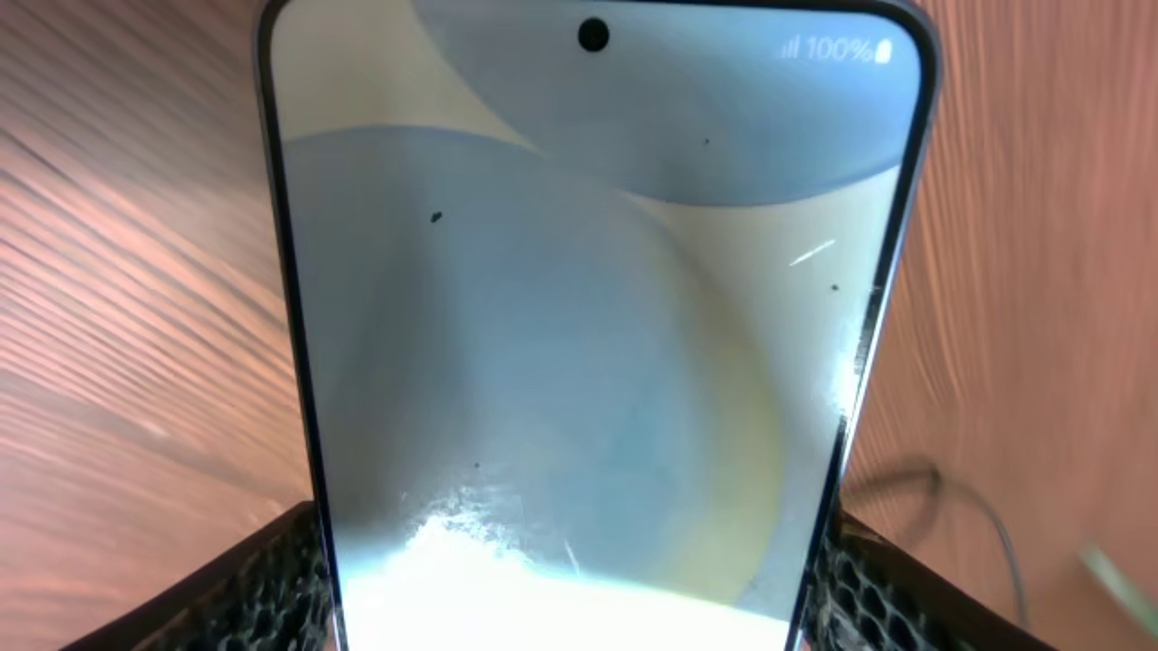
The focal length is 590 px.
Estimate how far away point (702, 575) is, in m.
0.085
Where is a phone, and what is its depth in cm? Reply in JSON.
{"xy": [592, 181], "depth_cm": 6.7}
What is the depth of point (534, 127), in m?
0.065
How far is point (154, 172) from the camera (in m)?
0.154
